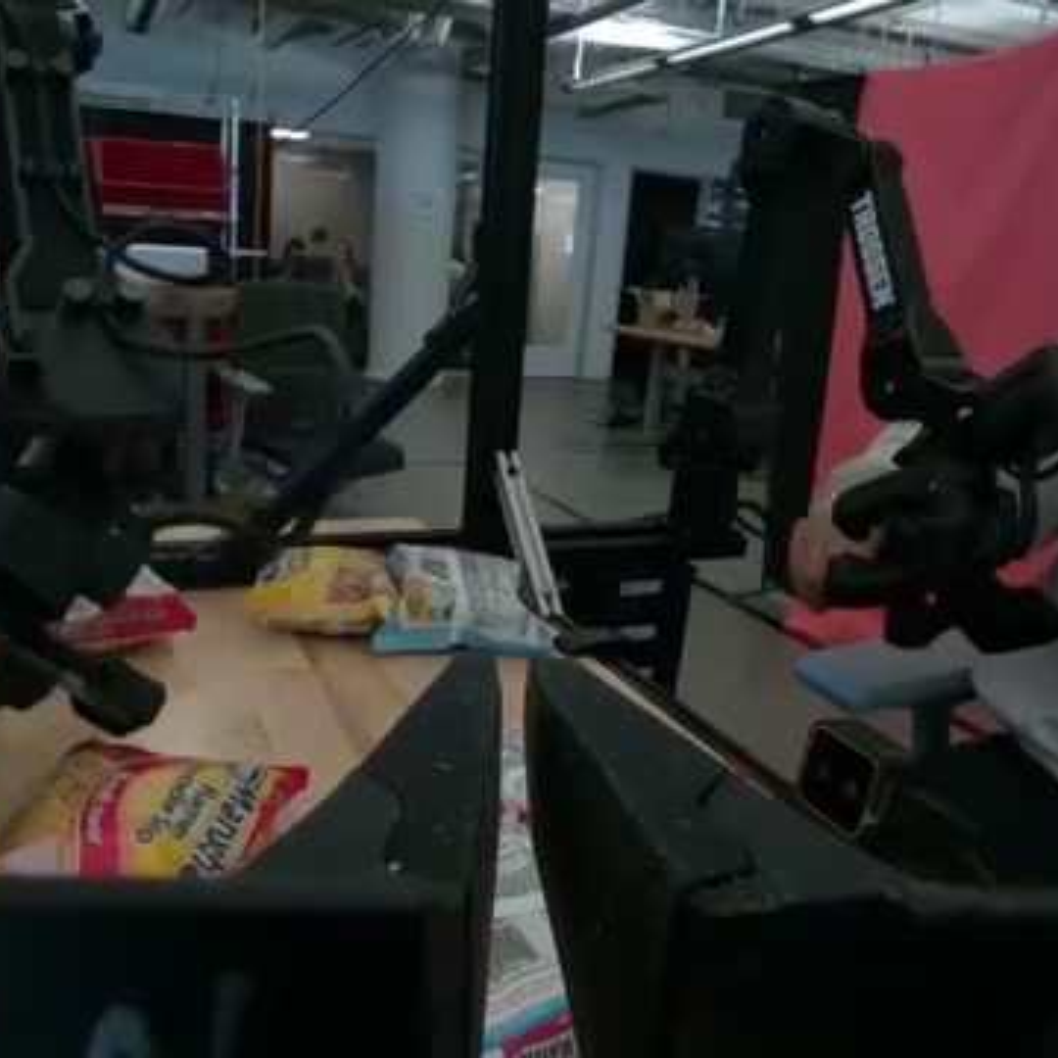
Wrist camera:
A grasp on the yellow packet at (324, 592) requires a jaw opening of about 10.6 centimetres.
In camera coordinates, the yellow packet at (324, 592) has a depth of 68.7 centimetres.
